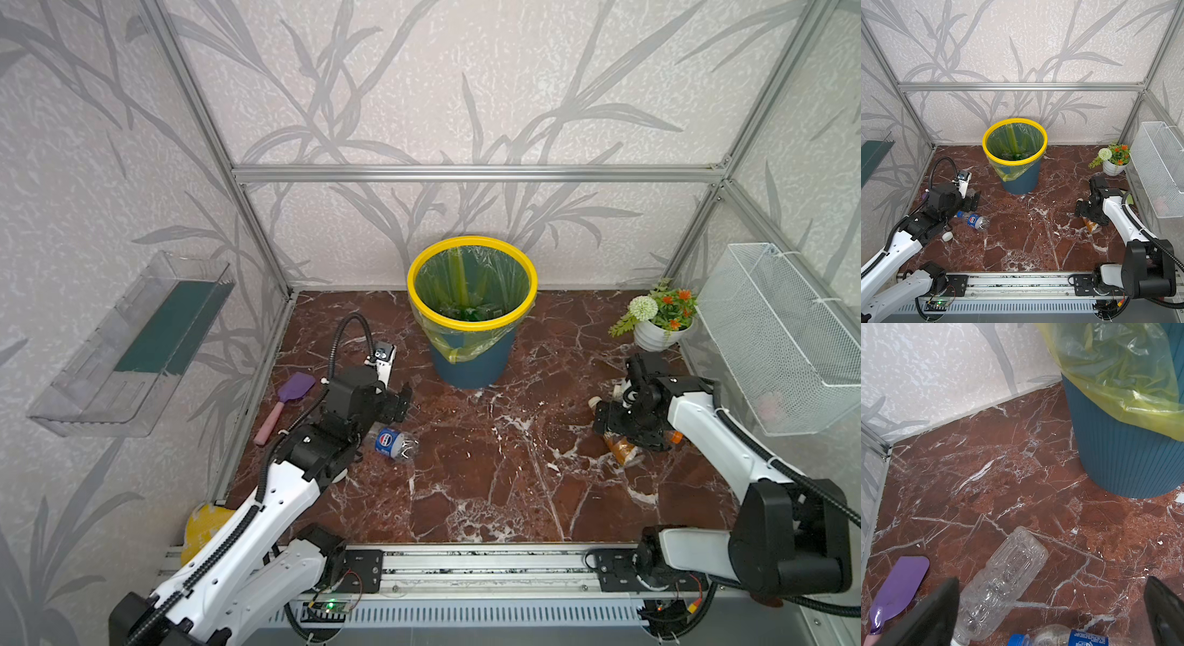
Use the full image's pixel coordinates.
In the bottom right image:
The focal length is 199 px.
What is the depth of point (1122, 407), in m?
0.160
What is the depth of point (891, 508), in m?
0.407
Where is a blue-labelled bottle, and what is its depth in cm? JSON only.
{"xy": [1075, 642], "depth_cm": 20.9}
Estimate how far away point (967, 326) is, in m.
0.412
